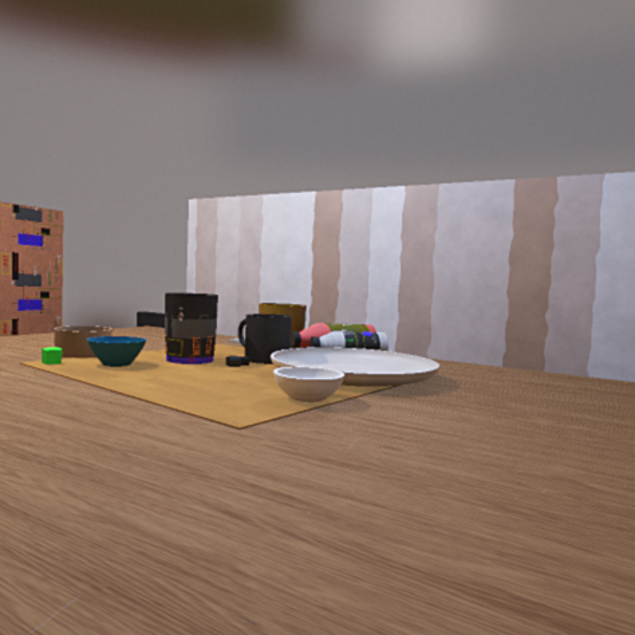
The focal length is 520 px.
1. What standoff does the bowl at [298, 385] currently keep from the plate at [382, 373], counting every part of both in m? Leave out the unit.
0.020
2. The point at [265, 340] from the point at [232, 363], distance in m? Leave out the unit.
0.075
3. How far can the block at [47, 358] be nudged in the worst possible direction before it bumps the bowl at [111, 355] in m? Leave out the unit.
0.040
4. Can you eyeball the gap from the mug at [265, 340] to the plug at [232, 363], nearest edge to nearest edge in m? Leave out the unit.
0.025
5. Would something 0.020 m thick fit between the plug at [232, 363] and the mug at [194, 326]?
yes
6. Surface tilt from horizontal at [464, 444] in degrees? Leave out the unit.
0
